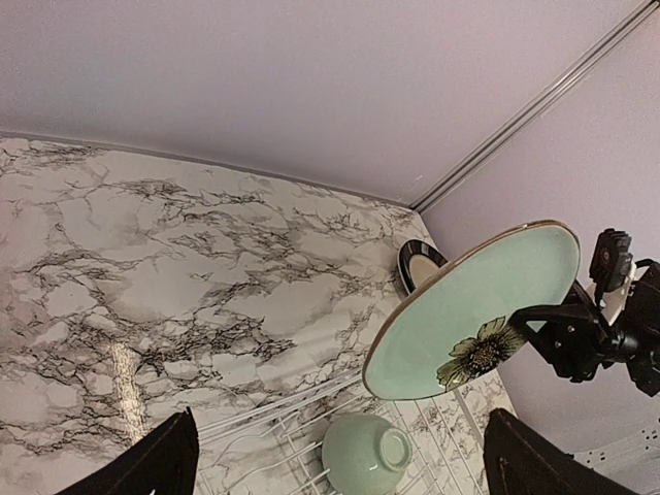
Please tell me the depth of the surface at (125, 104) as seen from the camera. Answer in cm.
The camera sees the surface at (125, 104) at a depth of 40.3 cm.

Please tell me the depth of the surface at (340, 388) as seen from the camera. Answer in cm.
The camera sees the surface at (340, 388) at a depth of 46.0 cm.

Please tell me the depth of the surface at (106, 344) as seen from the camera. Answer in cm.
The camera sees the surface at (106, 344) at a depth of 29.8 cm.

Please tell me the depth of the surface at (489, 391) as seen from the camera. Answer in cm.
The camera sees the surface at (489, 391) at a depth of 69.9 cm.

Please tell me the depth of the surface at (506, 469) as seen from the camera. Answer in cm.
The camera sees the surface at (506, 469) at a depth of 7.6 cm.

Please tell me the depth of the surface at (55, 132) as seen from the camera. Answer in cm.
The camera sees the surface at (55, 132) at a depth of 36.8 cm.

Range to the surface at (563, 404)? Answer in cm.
From the look of it, the surface at (563, 404) is 67.0 cm from the camera.

